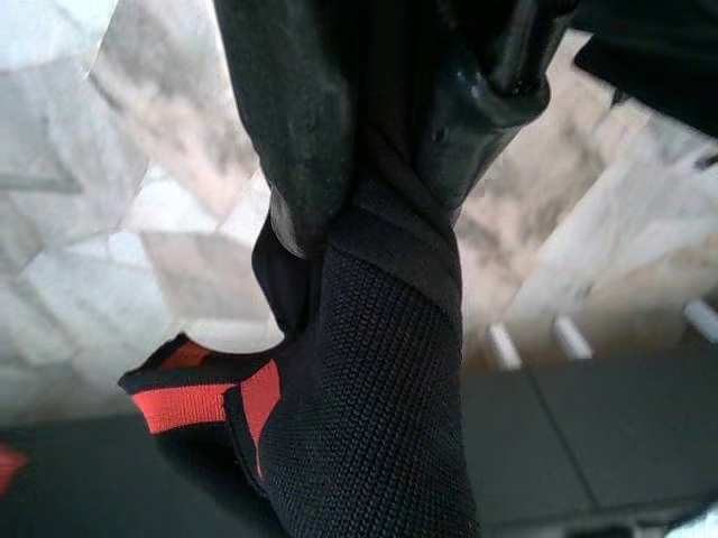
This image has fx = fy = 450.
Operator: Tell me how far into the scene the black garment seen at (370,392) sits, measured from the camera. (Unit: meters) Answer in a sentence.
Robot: Seen from the camera, the black garment seen at (370,392) lies at a depth of 0.058 m.
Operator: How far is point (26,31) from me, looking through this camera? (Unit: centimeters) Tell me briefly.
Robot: Measured from the camera, point (26,31) is 68.3 cm away.
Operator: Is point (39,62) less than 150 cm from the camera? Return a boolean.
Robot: true
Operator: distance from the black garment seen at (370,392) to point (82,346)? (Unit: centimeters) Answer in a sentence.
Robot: In the real scene, the black garment seen at (370,392) and point (82,346) are separated by 127.0 cm, point to point.
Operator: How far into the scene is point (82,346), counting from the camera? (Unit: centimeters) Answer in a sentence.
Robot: From the viewpoint of this photo, point (82,346) is 110.9 cm away.
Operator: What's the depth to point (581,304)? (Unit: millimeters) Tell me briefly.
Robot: Measured from the camera, point (581,304) is 1236 mm away.
